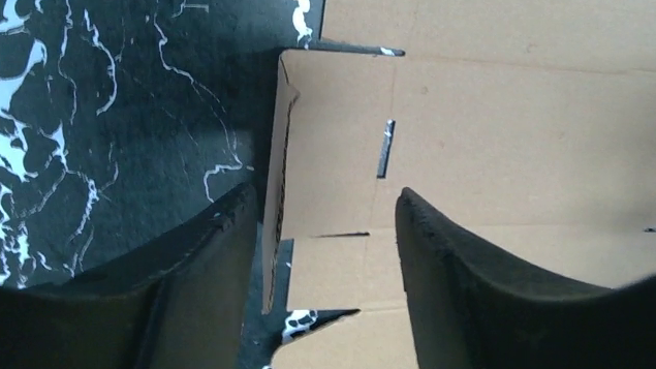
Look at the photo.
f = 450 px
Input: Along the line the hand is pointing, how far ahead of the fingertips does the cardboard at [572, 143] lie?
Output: 6.7 cm
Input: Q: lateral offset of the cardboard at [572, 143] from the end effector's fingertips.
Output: right 13.0 cm
